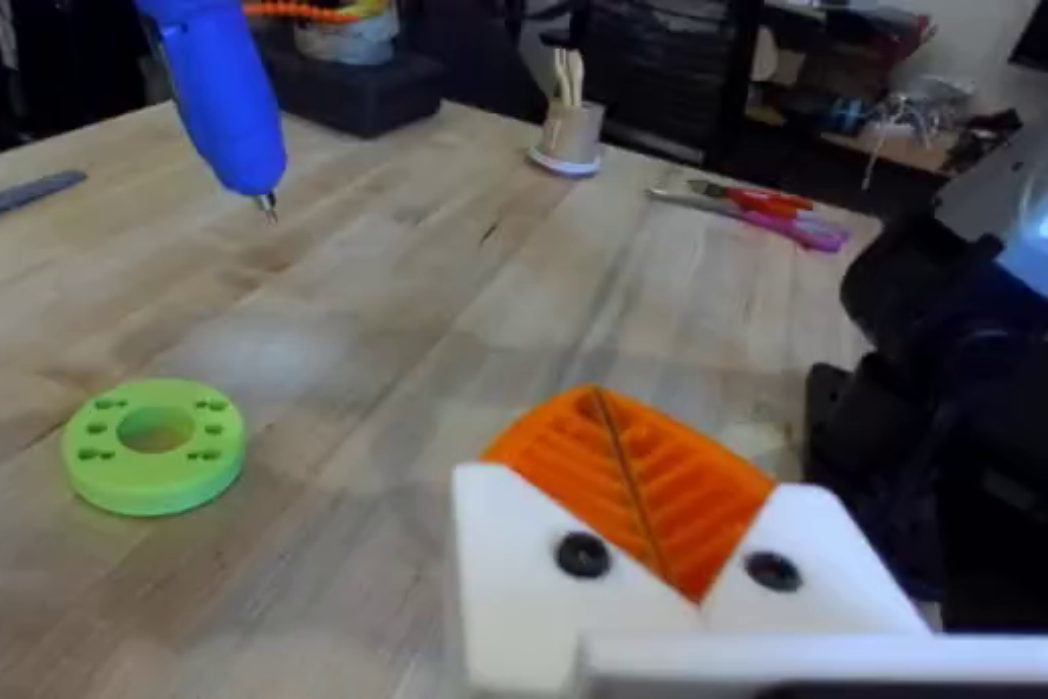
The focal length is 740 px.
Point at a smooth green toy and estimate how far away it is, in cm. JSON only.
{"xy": [155, 434], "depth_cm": 39.6}
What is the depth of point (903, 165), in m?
2.00
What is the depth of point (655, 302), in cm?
60.3
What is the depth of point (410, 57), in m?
0.89
